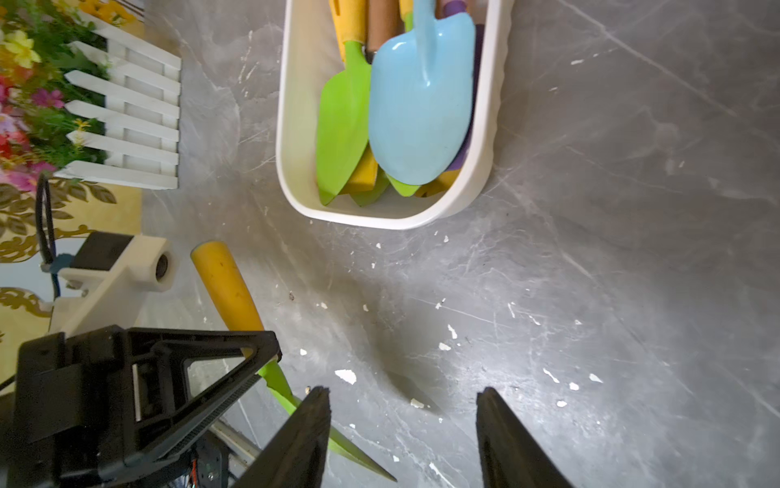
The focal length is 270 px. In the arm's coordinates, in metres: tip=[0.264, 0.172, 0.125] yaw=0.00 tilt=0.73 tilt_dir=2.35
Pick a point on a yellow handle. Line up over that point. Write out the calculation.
Yellow handle: pixel (212, 258)
Spot straight below the gripper: (488, 326)
Offset right in the image ≈ -0.175 m
Offset up in the image ≈ 0.043 m
Image right, in the arm's axes = (cos(yaw), sin(yaw)) = (cos(0.00), sin(0.00)) = (1.000, 0.000)
Image up, in the arm's axes = (-sin(yaw), cos(yaw)) = (0.000, 1.000)
Move = offset right * image right + offset up * image up = -0.175 * (1.000, 0.000) + 0.043 * (0.000, 1.000) = (-0.175, 0.043) m
New position = tip + move = (0.264, 0.172) + (-0.175, 0.043) = (0.089, 0.215) m
Distance to move = sqrt((-0.175)^2 + 0.043^2) = 0.180 m
Lined up already (within 0.02 m)? 0.180 >= 0.02, so no
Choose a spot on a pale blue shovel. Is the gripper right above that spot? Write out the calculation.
Pale blue shovel: pixel (423, 63)
Spot straight below the gripper: (488, 326)
Offset right in the image ≈ -0.025 m
Offset up in the image ≈ 0.158 m
Image right, in the arm's axes = (cos(yaw), sin(yaw)) = (cos(0.00), sin(0.00)) = (1.000, 0.000)
Image up, in the arm's axes = (-sin(yaw), cos(yaw)) = (0.000, 1.000)
Move = offset right * image right + offset up * image up = -0.025 * (1.000, 0.000) + 0.158 * (0.000, 1.000) = (-0.025, 0.158) m
New position = tip + move = (0.264, 0.172) + (-0.025, 0.158) = (0.239, 0.330) m
Distance to move = sqrt((-0.025)^2 + 0.158^2) = 0.160 m
Lined up (within 0.02 m)? 0.160 >= 0.02, so no
